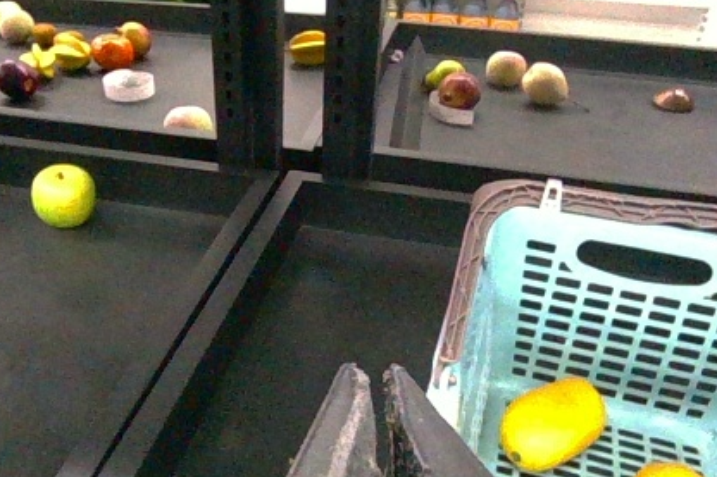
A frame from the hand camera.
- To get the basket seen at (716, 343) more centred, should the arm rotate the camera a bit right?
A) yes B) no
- A)
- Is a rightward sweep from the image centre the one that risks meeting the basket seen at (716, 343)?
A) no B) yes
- B)
